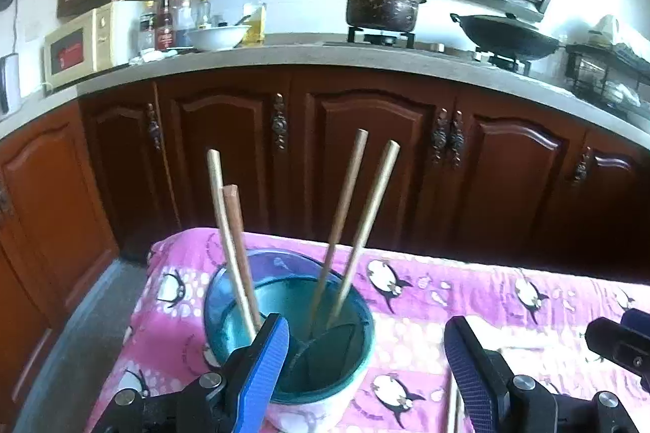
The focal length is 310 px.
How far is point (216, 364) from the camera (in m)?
0.287
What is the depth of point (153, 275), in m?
0.363
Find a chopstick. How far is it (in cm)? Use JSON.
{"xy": [390, 154], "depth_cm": 21.4}
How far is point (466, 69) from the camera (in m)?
0.592
